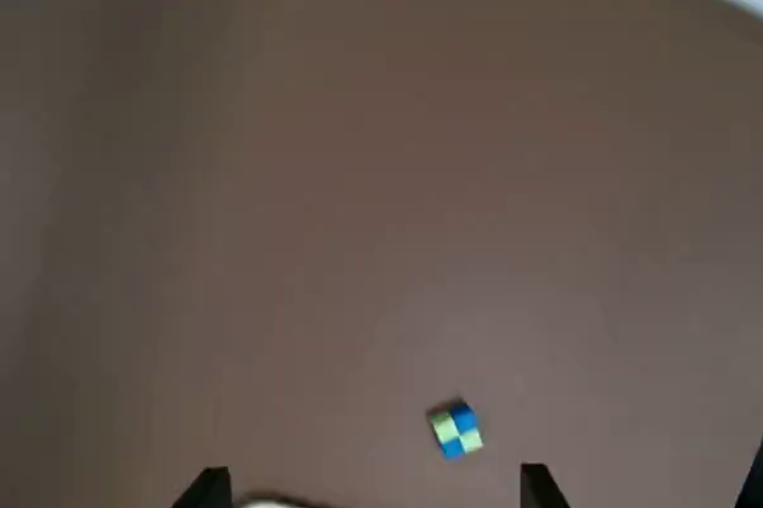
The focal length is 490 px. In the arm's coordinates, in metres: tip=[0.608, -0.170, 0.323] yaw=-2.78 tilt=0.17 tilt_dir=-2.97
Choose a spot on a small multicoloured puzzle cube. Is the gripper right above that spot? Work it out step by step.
Small multicoloured puzzle cube: pixel (454, 426)
Where the gripper would land: (342, 305)
Offset right in the image ~ 0.104 m
Offset up in the image ~ -0.123 m
Image right, in the arm's axes = (cos(yaw), sin(yaw)) = (cos(-2.78), sin(-2.78)) = (-0.935, -0.354)
Image up, in the arm's axes = (-sin(yaw), cos(yaw)) = (0.354, -0.935)
Move = offset right * image right + offset up * image up = 0.104 * (-0.935, -0.354) + (-0.123) * (0.354, -0.935) = (-0.141, 0.078) m
Target = tip + move = (0.608, -0.170) + (-0.141, 0.078) = (0.467, -0.092) m
Length of the move = sqrt((-0.141)**2 + 0.078**2) = 0.161 m
Lined up (within 0.02 m)? 0.161 >= 0.02, so no
